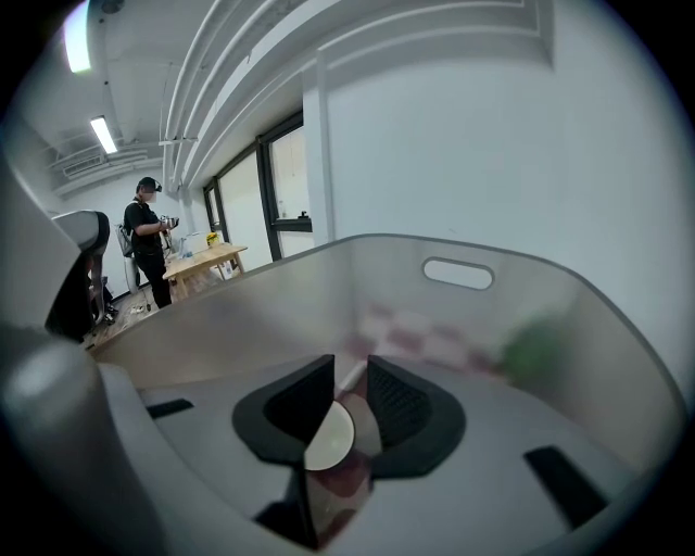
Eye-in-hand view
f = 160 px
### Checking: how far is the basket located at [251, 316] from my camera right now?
About 0.112 m

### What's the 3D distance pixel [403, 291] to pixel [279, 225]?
About 1.389 m

